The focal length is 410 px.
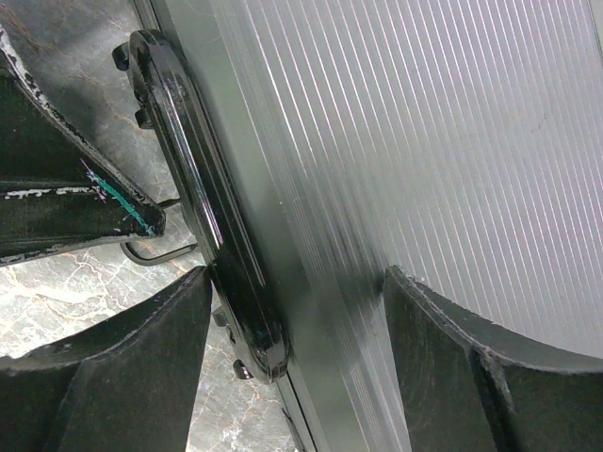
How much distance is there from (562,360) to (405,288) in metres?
0.055

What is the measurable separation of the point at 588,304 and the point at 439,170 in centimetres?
10.6

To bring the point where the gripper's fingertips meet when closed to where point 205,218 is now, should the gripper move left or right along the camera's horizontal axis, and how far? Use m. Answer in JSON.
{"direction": "left", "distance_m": 0.030}

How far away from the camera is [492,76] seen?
0.564ft

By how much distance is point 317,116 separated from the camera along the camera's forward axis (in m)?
0.143

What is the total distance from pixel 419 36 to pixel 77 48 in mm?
165

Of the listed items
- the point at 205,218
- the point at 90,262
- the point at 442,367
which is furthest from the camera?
the point at 90,262

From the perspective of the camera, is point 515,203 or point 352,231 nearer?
point 352,231

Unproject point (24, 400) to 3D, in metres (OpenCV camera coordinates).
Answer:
(-0.034, 0.021, 0.049)

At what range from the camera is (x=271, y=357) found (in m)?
0.142

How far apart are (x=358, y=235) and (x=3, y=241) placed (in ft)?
0.416

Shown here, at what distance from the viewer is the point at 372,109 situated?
15.1 centimetres

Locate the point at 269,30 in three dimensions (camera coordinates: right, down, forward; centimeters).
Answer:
(-1.1, -6.6, 13.6)

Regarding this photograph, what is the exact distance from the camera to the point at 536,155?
0.592 feet

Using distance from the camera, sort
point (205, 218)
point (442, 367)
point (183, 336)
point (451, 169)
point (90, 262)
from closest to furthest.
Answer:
point (442, 367) < point (183, 336) < point (205, 218) < point (451, 169) < point (90, 262)

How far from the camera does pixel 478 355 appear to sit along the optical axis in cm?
7.1

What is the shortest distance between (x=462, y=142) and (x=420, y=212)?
0.035 meters

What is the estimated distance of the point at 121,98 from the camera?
0.689 ft

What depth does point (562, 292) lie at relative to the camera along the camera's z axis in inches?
7.34

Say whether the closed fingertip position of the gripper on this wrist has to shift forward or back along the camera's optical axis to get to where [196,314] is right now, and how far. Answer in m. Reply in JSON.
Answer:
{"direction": "back", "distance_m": 0.024}

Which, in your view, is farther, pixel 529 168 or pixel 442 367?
pixel 529 168

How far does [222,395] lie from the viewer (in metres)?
0.229

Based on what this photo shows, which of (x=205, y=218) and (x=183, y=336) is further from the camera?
(x=205, y=218)

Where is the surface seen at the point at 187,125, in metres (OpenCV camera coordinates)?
(-0.036, -0.032, 0.129)

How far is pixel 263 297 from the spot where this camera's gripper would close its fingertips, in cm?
1.6

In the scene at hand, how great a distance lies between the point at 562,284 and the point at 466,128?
3.45 inches

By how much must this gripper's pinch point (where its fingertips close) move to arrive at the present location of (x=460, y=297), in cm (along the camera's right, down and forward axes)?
(6.7, 1.2, 1.7)
